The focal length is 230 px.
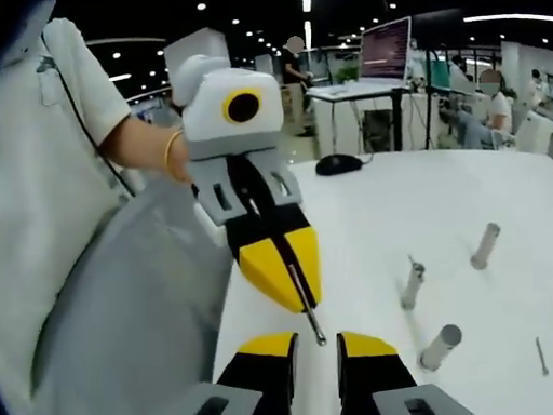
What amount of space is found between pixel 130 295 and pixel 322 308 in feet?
0.714

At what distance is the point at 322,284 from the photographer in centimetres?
26.0

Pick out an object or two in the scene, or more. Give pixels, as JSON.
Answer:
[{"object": "thin cotter pin", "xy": [315, 331]}]

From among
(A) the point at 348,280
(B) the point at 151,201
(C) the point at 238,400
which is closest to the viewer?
(C) the point at 238,400

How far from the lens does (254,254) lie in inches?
4.90

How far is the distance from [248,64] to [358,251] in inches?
225.36

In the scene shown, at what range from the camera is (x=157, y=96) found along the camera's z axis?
13.805 ft

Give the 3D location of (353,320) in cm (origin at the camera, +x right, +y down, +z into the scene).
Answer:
(7.9, 11.8, 20.9)

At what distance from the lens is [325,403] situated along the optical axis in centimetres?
14.2

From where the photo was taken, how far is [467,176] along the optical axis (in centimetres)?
38.9

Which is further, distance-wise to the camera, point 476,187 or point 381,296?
point 476,187

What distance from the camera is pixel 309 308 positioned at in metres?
0.116

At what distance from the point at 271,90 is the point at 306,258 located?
11.6 cm

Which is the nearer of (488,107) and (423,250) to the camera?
(423,250)

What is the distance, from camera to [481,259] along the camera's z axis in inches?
7.77

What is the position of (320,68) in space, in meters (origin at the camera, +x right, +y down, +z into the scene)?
(0.871, -3.237, 4.535)

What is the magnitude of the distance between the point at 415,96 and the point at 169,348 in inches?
86.33

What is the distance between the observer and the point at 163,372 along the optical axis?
179mm
